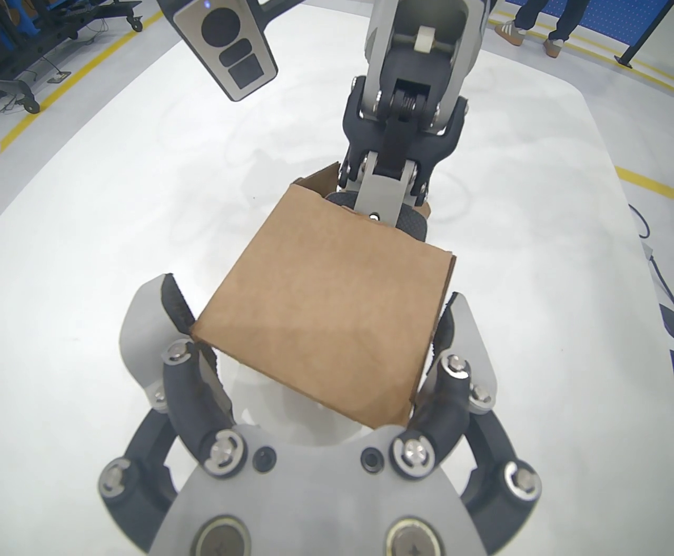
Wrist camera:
which nearer pixel (177, 264) vs the carton at (327, 315):
The carton at (327, 315)
the carton at (327, 315) distance from pixel (45, 305):
0.21 m
depth to pixel (532, 361):
0.18 m
depth of pixel (118, 380):
0.15 m
sensor-to-pixel (45, 305) distance:
0.16 m
pixel (552, 72) or pixel (123, 279) in front:
Pixel (123, 279)
